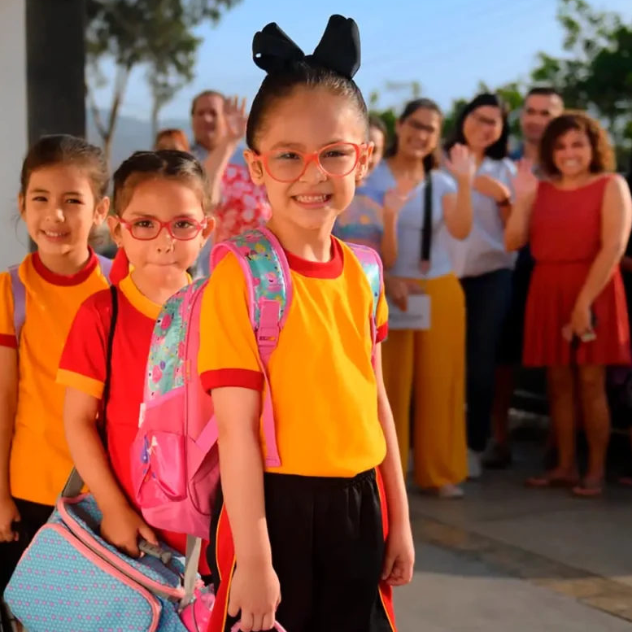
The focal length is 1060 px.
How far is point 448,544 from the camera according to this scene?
4.62m

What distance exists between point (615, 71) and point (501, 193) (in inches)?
1177

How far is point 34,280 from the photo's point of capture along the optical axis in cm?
250

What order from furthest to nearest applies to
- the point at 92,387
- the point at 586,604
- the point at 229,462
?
the point at 586,604 > the point at 92,387 > the point at 229,462

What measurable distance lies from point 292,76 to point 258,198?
3513 millimetres

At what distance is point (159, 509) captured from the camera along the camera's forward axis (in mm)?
1887

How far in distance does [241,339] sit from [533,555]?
10.1 feet

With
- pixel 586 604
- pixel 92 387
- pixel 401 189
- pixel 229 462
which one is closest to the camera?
pixel 229 462

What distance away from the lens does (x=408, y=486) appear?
5.72m

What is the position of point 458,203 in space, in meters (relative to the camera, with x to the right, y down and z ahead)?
(0.72, -0.57, 5.40)

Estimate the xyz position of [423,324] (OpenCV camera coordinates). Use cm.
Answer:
(53, 4, 530)

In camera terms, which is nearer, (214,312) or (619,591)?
(214,312)

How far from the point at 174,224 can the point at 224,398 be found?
57 cm

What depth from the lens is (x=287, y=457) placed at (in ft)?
5.85

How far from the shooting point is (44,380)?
242cm

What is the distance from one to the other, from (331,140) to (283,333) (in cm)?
34

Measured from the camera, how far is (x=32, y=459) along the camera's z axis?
2.43 metres

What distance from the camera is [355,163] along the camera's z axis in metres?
1.85

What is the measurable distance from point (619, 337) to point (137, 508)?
153 inches

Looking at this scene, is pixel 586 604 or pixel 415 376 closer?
pixel 586 604

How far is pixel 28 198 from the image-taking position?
8.16ft

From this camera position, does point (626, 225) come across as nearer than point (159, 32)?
Yes

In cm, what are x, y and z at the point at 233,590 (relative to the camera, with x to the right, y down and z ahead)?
(-14, 45, 175)
